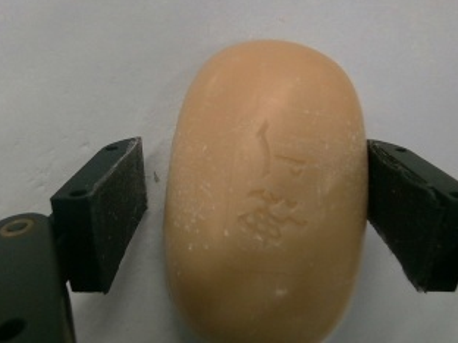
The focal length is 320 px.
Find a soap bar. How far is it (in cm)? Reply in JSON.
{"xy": [264, 207], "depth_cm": 7.3}
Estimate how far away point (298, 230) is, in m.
0.073
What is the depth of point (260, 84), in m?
0.079
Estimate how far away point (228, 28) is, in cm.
11.8
